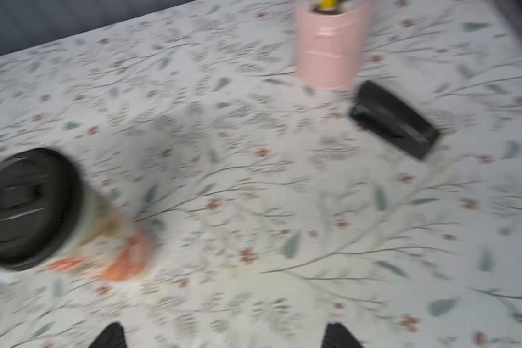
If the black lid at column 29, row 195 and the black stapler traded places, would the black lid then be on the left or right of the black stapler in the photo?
right
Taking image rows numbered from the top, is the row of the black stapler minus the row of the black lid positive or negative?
negative
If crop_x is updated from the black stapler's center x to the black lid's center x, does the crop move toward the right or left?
left
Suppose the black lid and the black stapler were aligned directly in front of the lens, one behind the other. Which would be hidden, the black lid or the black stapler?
the black stapler
